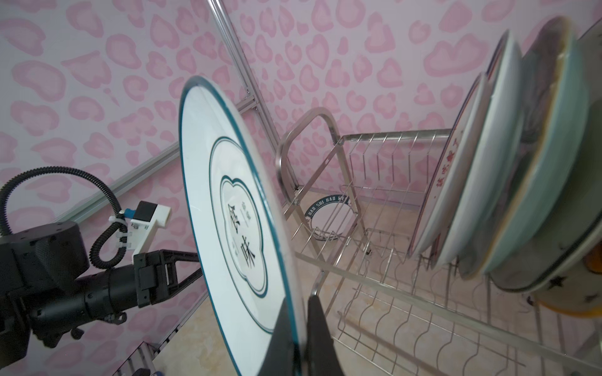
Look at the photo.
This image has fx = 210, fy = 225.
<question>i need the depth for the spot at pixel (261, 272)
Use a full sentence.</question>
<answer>The distance between the lens and the spot at pixel (261, 272) is 14.6 centimeters.</answer>
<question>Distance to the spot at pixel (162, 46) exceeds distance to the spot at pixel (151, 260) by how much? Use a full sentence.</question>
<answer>From the viewpoint, the spot at pixel (162, 46) is farther than the spot at pixel (151, 260) by approximately 28.0 centimeters.</answer>
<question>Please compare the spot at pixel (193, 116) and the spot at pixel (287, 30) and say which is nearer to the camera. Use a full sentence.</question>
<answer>In this photo, of the spot at pixel (193, 116) and the spot at pixel (287, 30), the one closer to the camera is the spot at pixel (193, 116).</answer>
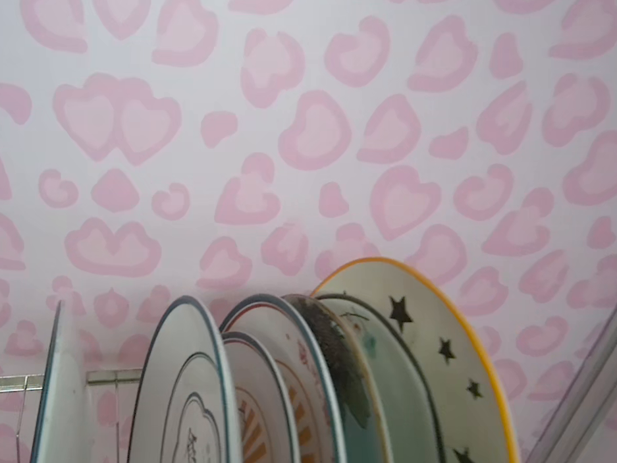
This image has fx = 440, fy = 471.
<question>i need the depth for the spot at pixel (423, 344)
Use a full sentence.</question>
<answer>The distance between the lens and the spot at pixel (423, 344) is 26.8 centimeters.</answer>
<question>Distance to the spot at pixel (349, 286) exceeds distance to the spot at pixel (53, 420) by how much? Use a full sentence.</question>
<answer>From the viewpoint, the spot at pixel (349, 286) is farther than the spot at pixel (53, 420) by approximately 17.0 centimeters.</answer>
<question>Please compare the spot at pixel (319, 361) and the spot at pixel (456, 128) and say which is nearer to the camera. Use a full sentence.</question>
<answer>In this photo, of the spot at pixel (319, 361) and the spot at pixel (456, 128), the one closer to the camera is the spot at pixel (319, 361).</answer>
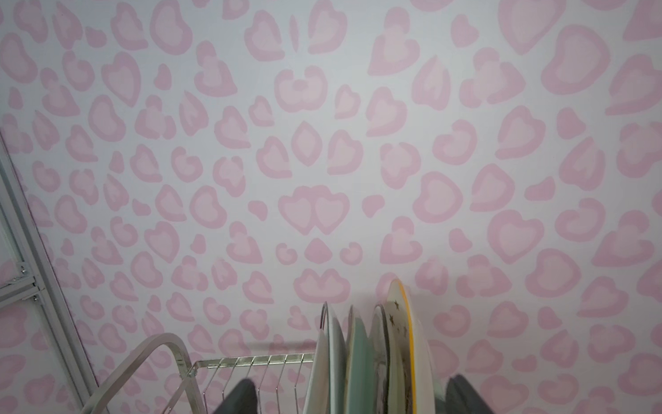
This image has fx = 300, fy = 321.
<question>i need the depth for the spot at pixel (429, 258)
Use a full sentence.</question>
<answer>The distance between the lens and the spot at pixel (429, 258) is 45.6 centimeters.</answer>
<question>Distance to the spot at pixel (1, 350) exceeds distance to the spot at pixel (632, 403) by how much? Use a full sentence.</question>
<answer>From the viewpoint, the spot at pixel (1, 350) is farther than the spot at pixel (632, 403) by approximately 18.2 centimeters.</answer>
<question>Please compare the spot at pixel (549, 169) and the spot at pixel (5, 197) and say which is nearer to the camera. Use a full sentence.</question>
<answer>In this photo, of the spot at pixel (549, 169) and the spot at pixel (5, 197), the one closer to the camera is the spot at pixel (549, 169).</answer>
